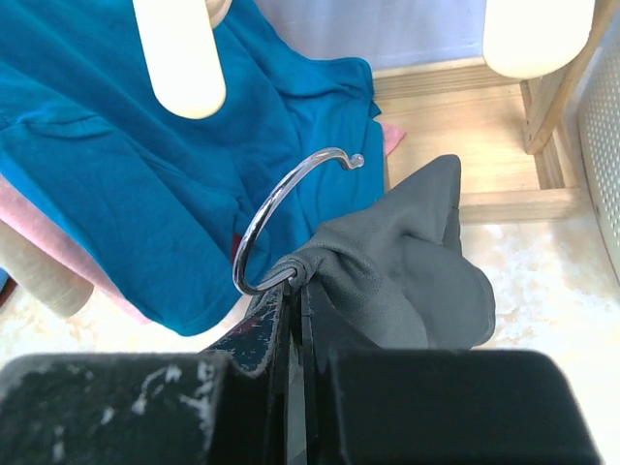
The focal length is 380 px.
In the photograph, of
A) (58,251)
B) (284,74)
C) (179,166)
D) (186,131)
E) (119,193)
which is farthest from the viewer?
(284,74)

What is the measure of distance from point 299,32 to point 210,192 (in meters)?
0.402

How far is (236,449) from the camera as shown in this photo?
3.7 cm

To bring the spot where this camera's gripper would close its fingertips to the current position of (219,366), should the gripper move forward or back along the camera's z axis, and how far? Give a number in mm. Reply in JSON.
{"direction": "back", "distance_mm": 115}

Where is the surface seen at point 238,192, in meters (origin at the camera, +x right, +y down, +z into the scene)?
(-0.075, -0.046, 0.402)

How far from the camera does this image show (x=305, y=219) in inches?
18.53

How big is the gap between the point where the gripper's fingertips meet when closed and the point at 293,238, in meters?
0.320

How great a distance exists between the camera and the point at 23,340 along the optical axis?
590 mm

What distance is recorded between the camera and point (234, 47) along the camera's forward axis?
43.8cm

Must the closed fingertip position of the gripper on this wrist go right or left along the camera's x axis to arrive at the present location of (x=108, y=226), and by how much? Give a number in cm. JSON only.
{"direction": "left", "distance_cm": 11.7}

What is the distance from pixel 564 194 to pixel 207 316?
0.399 m

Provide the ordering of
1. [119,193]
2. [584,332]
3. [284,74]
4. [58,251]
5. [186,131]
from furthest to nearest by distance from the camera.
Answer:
[284,74] > [584,332] > [186,131] > [58,251] > [119,193]

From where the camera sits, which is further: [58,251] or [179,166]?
[179,166]

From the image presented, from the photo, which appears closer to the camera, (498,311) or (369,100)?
(498,311)

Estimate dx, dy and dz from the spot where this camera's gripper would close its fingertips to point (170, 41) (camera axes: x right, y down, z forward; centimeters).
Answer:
(-4.0, -8.1, -3.2)

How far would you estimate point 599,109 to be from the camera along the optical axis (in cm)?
42.7

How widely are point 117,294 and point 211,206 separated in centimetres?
10.4

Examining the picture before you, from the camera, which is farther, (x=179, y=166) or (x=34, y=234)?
(x=179, y=166)

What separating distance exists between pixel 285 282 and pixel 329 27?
1.920 feet

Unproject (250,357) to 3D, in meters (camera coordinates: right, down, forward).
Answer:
(-0.012, 0.024, 0.076)

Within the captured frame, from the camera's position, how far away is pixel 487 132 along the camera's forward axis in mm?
531

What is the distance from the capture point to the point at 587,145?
461 mm

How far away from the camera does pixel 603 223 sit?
430mm

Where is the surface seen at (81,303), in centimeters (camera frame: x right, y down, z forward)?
(-19.7, 5.9, 32.6)

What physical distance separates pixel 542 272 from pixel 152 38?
46.7 centimetres

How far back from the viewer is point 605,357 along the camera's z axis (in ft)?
1.279

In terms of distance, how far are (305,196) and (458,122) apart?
0.260 metres
